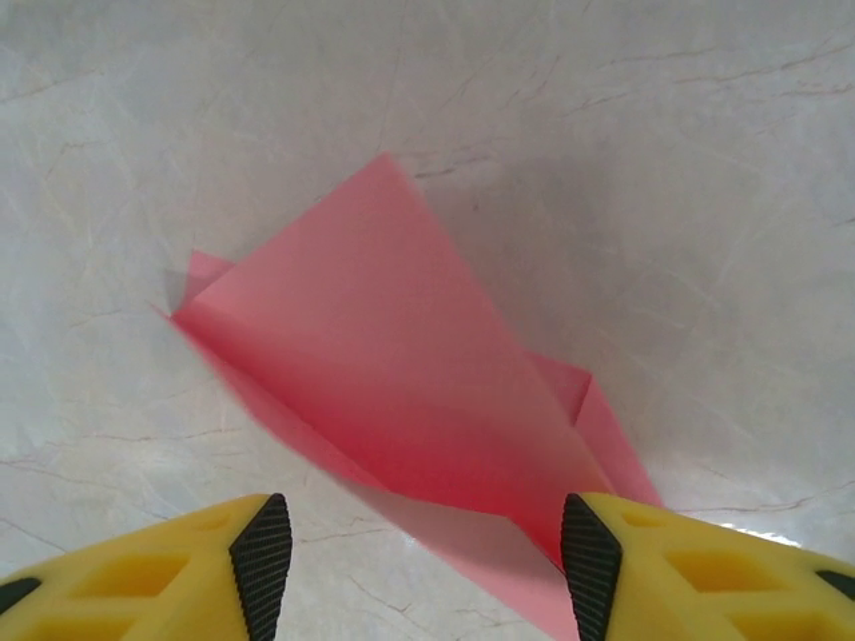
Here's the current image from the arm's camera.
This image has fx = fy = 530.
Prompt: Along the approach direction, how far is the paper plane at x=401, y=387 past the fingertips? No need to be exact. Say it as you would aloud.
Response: Three centimetres

